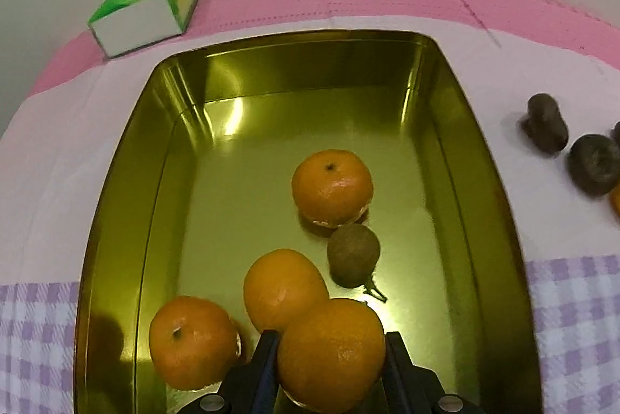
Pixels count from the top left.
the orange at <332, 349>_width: 3 cm
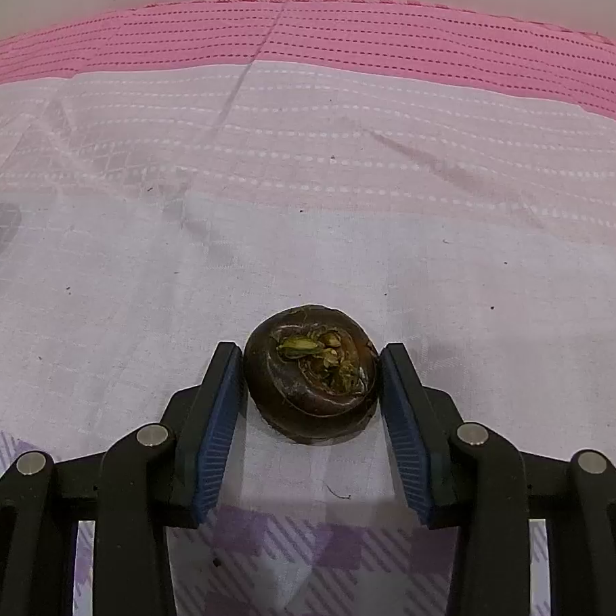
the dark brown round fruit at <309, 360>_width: 4 cm
